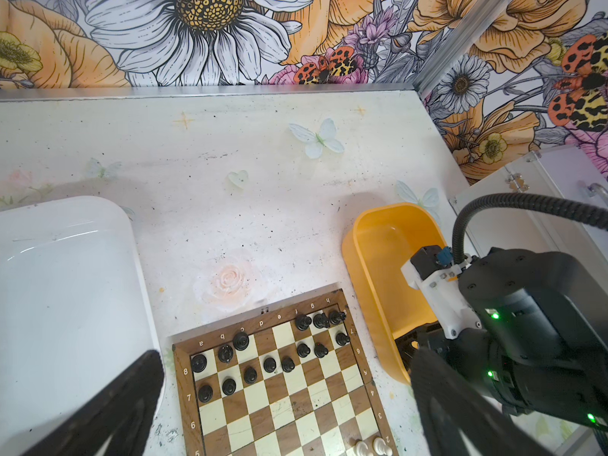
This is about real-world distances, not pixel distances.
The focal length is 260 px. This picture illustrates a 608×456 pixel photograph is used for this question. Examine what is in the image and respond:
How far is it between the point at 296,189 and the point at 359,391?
299mm

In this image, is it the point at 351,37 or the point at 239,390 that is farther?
the point at 351,37

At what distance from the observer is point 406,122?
2.032 ft

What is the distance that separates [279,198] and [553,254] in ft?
1.098

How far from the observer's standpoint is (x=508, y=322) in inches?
7.41

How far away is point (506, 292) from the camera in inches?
7.22

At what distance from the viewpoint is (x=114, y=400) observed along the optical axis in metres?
0.069

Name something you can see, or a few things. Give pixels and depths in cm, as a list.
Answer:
- white tray [32, 295]: 27.8 cm

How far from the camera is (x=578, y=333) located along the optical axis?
6.73 inches

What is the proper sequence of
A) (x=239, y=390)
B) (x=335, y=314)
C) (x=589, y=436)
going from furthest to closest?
1. (x=589, y=436)
2. (x=335, y=314)
3. (x=239, y=390)

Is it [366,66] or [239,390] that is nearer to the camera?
[239,390]

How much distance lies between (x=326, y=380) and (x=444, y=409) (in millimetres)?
292

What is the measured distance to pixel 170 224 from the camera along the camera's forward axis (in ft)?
1.180

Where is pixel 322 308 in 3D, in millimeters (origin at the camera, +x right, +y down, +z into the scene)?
(25, 108, 375)

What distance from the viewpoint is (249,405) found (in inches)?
11.98

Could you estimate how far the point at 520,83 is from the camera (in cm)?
55.3

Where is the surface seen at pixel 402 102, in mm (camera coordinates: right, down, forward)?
(242, -294, 646)

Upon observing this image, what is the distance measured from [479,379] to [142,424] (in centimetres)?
27.9
